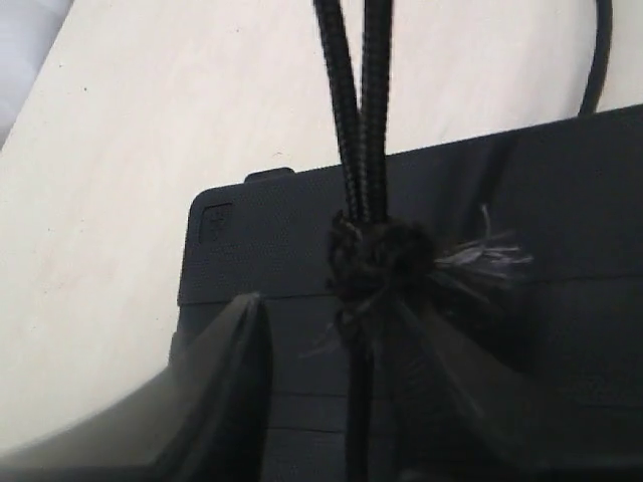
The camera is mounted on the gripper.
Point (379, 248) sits 11 centimetres from the camera.
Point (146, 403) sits 7 centimetres from the camera.
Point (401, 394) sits 11 centimetres from the camera.
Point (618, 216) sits 15 centimetres from the camera.
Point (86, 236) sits 38 centimetres from the camera.
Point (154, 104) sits 39 centimetres from the camera.
